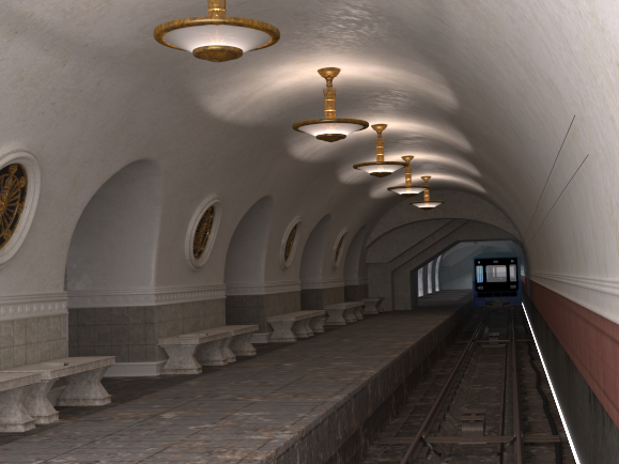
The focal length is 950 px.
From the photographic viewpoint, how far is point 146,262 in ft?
44.5

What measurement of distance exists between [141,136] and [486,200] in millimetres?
20354

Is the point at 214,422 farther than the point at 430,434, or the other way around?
the point at 430,434

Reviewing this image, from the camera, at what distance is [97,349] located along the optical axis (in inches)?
538

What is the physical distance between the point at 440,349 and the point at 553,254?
1335 centimetres

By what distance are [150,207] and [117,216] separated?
529mm

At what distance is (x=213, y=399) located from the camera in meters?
10.5

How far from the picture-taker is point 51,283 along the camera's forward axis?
34.7 ft

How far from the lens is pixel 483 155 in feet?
54.9

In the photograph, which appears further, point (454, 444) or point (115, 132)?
point (454, 444)

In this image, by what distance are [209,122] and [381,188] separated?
14043mm

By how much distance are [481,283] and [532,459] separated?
30.6m

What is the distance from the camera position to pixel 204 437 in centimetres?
799

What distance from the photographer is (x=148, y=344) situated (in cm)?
1351

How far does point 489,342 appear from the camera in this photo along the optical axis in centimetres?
3084

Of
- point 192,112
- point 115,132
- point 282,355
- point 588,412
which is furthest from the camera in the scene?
point 282,355

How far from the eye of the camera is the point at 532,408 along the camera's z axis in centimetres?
1564

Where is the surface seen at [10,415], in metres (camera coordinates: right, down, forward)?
(-2.70, 1.66, 8.83)

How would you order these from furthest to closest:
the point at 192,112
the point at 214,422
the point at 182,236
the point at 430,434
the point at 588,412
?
the point at 182,236 → the point at 430,434 → the point at 192,112 → the point at 588,412 → the point at 214,422

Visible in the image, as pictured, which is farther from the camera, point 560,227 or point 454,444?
point 454,444

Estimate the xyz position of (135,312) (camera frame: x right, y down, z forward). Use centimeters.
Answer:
(-244, 113, 1357)

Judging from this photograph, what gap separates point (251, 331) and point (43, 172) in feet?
23.1

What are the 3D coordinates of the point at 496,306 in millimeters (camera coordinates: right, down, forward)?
(8257, 3282, 41465)
